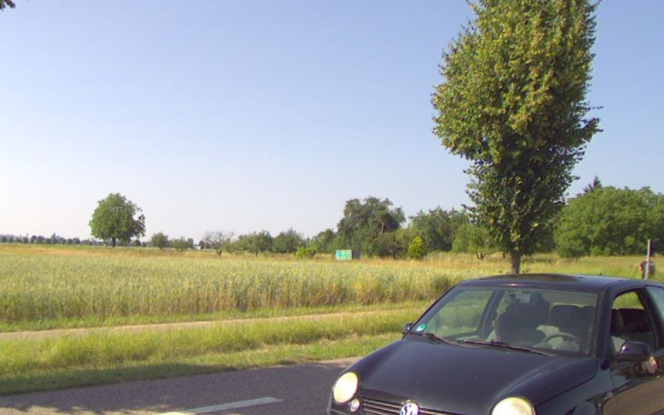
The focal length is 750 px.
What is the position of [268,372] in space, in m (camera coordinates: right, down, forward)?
(-0.85, 2.16, 10.07)

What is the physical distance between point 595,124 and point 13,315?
54.8 ft

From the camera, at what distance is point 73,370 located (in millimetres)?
9314

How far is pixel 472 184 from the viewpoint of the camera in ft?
77.4

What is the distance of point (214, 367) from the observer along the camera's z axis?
33.3ft

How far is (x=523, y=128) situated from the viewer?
68.2 feet

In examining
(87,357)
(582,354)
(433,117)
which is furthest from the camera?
(433,117)

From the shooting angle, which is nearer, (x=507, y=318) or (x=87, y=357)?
(x=507, y=318)

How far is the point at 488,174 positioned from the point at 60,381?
16.2 metres

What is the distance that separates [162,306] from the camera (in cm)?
1912

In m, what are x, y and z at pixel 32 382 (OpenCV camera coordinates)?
(-3.53, 2.00, 8.33)

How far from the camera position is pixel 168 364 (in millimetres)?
10444

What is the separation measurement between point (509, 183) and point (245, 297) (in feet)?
25.7

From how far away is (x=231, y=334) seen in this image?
45.6ft

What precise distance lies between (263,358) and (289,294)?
1195 centimetres

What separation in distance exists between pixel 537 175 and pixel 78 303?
12.6m

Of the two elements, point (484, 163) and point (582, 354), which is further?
point (484, 163)

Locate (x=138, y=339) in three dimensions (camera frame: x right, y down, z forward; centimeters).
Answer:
(-321, 212, 1205)

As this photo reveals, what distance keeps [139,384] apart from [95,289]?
1015 cm

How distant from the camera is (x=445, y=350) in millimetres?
5223

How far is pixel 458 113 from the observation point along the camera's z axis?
22.4 meters

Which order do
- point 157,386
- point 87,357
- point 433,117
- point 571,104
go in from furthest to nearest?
1. point 433,117
2. point 571,104
3. point 87,357
4. point 157,386

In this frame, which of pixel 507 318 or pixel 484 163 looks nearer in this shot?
pixel 507 318
